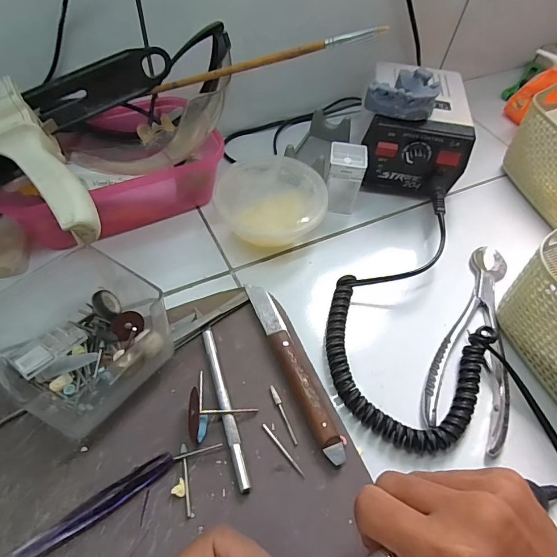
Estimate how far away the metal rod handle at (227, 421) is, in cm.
27.7
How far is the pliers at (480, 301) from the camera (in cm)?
32.3
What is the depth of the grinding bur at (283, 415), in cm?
27.7
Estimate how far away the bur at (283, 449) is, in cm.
26.3
